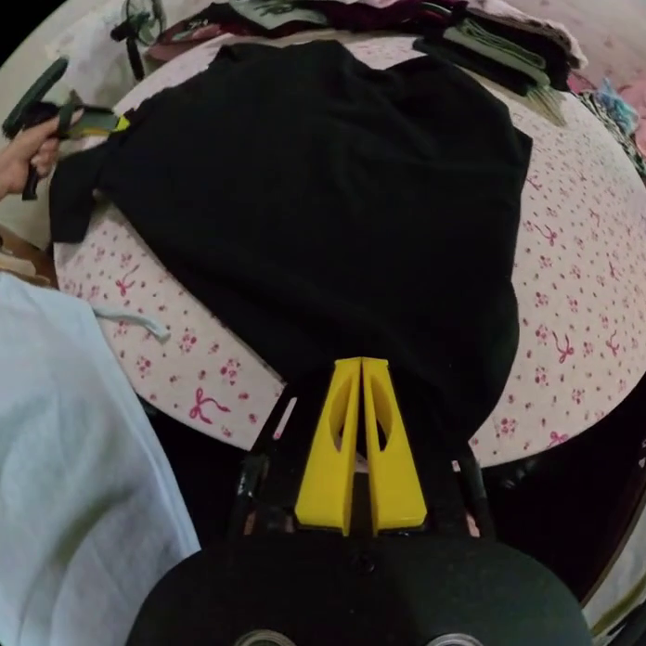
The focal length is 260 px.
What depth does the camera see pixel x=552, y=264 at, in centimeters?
19.0 centimeters
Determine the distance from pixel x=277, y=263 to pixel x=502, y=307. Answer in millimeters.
180 millimeters
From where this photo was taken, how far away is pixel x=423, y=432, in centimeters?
7.4 centimeters
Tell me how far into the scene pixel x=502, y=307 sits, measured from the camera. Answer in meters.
0.174 meters
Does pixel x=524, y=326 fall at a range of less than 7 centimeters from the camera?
no
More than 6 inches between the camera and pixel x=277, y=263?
yes
